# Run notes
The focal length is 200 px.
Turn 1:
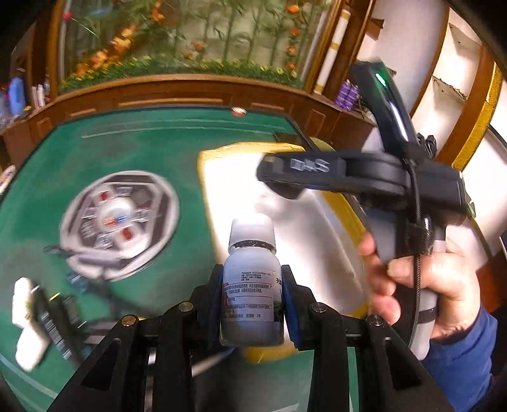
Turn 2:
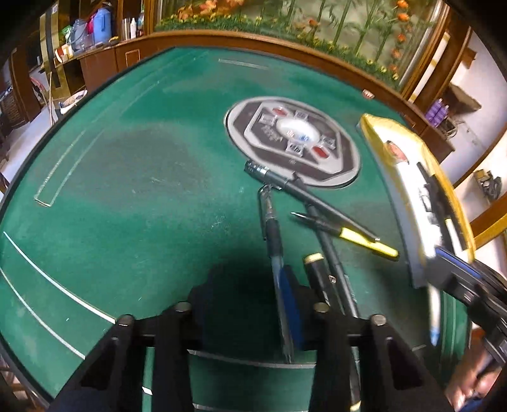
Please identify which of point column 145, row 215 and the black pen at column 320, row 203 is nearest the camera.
point column 145, row 215

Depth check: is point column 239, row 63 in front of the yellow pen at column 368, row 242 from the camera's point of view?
No

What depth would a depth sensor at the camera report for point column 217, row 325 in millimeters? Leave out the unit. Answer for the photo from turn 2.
119

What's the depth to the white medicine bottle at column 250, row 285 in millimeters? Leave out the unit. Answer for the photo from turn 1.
91

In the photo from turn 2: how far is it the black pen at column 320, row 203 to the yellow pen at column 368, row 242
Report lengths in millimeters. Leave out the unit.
62

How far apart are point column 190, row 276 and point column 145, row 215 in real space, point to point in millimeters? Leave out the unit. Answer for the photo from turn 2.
65

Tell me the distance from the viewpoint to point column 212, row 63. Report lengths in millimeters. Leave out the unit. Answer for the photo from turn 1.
879

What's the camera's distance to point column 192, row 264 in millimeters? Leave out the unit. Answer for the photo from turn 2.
136

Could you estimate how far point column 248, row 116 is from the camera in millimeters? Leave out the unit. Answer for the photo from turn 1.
491

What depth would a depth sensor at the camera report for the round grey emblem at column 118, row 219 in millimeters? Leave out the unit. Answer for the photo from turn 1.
210

